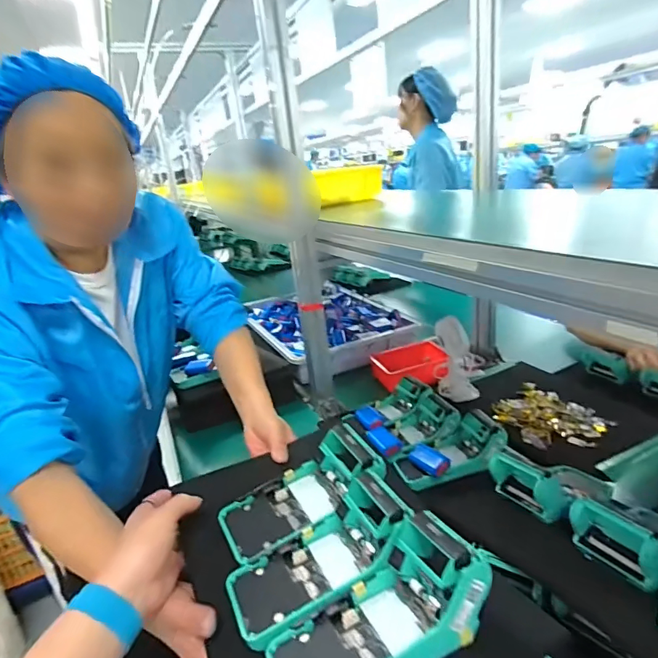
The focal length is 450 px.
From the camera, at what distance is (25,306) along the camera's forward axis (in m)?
0.577

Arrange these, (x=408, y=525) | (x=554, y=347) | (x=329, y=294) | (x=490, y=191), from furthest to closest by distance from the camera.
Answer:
(x=329, y=294) > (x=554, y=347) > (x=490, y=191) > (x=408, y=525)

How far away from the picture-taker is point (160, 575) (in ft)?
1.305

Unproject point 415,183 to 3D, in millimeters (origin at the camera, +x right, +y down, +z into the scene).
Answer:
(360, -606, 1863)

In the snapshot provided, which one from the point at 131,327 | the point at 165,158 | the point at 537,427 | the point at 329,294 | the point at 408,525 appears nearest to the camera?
the point at 408,525

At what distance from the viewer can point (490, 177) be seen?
0.980 m

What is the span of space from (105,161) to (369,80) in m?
1.038

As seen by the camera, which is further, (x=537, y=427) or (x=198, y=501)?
(x=537, y=427)

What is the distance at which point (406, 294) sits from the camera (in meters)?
1.927

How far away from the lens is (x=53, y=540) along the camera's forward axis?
52.7cm

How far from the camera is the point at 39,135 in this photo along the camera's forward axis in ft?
1.663

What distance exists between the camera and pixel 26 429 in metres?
0.546

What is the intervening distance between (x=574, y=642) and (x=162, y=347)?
71.5 centimetres

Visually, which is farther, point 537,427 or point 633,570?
point 537,427

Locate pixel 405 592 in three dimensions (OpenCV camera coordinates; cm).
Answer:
(6.4, 21.9, 37.2)

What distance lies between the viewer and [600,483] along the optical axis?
623 mm

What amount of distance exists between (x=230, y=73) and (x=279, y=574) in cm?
265.6

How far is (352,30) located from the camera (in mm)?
1437

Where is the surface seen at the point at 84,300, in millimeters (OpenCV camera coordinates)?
(-347, -40, 635)

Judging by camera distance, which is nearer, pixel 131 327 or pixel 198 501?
pixel 198 501

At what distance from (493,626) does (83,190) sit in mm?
628

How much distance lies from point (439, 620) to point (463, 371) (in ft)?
2.016

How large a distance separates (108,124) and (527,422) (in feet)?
2.654
